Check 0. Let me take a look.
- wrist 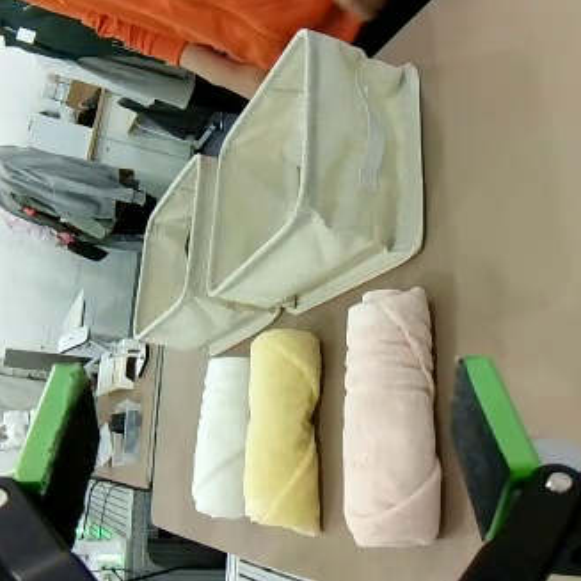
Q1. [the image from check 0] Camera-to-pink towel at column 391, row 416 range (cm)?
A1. about 48.5 centimetres

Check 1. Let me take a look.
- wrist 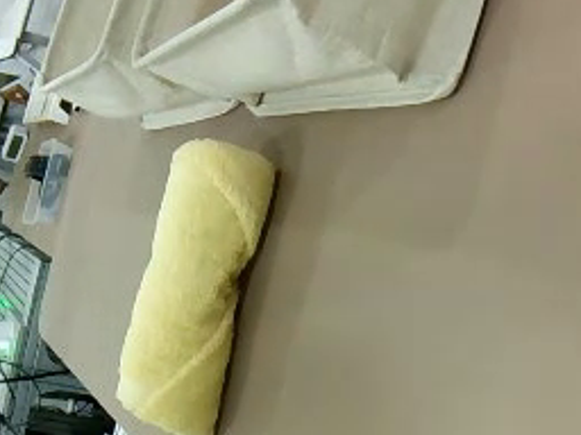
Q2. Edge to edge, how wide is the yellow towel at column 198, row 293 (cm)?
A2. about 7.2 centimetres

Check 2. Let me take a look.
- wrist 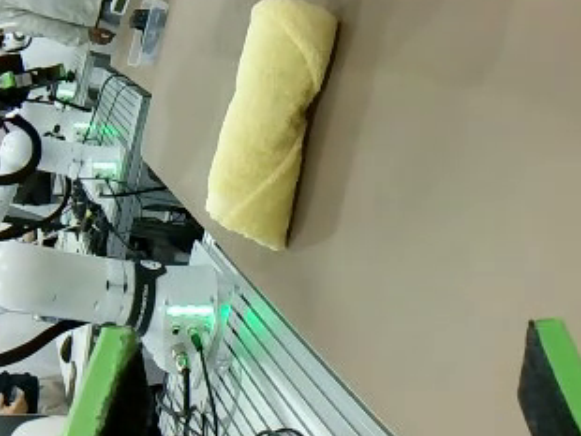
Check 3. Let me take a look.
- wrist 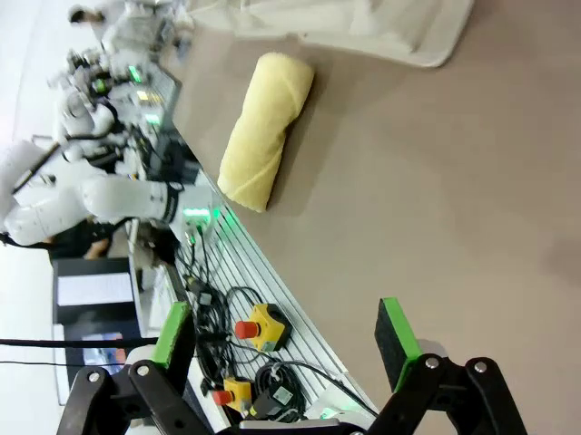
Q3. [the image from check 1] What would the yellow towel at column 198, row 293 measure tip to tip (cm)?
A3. about 21.3 centimetres

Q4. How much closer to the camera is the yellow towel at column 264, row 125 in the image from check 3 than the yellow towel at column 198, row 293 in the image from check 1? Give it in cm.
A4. 17.0 centimetres

